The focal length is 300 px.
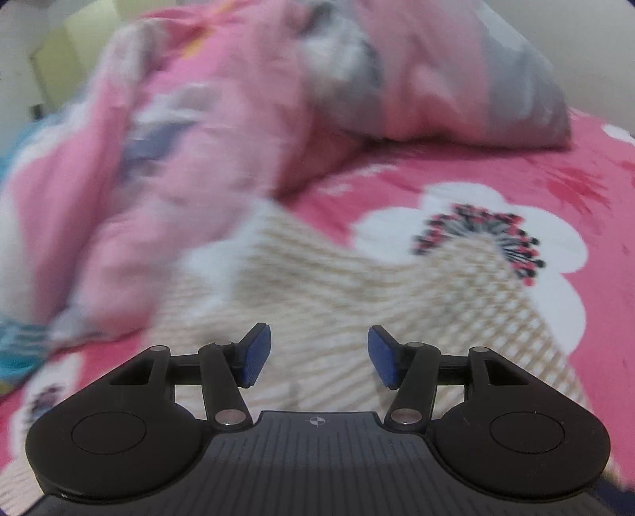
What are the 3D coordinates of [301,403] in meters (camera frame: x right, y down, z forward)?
(-0.009, 0.077, 0.150)

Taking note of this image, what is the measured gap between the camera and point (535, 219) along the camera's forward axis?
9.17 inches

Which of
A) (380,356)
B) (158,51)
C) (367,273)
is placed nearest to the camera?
(380,356)

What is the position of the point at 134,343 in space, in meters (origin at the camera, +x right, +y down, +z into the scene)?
(-0.204, 0.089, 0.276)

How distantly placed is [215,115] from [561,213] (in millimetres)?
407

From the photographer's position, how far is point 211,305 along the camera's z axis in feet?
0.750

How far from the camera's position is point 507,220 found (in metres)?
0.244

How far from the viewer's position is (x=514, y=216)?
0.801 feet

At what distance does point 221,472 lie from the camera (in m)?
0.042

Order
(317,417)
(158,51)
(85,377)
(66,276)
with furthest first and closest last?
(158,51), (66,276), (85,377), (317,417)

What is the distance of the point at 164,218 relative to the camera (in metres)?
0.274

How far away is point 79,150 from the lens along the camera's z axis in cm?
28.8

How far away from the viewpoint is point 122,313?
10.49 inches

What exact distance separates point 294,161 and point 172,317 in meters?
0.227

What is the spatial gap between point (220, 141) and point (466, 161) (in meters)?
0.302

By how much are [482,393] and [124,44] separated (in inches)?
22.89

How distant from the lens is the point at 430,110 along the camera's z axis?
329mm

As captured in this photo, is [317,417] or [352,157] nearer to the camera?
[317,417]

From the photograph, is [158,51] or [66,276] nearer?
[66,276]

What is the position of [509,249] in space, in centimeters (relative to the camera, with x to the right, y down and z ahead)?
(16.5, -1.1, 22.0)

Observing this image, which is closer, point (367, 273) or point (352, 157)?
point (367, 273)

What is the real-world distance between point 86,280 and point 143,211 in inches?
4.30

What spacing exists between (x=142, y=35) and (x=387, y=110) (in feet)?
1.393
